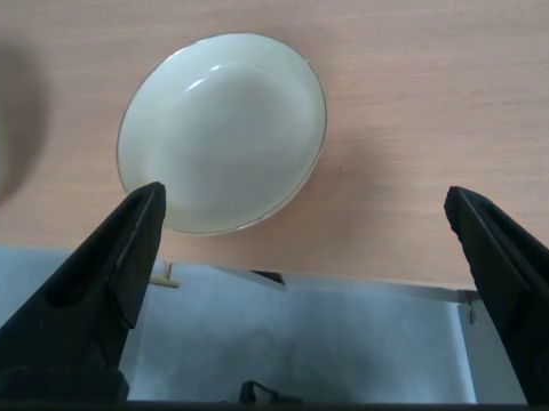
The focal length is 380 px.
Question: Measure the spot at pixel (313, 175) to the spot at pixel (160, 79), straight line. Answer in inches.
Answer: I get 5.1 inches.

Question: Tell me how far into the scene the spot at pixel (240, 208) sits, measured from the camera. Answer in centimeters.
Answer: That's 24.3 centimeters.

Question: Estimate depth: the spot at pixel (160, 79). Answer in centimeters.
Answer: Approximately 26.8 centimeters.

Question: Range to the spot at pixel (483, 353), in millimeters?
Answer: 714 millimeters or so.

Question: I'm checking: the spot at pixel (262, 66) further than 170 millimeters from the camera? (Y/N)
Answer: Y

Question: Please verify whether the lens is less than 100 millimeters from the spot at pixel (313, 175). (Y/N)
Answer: N

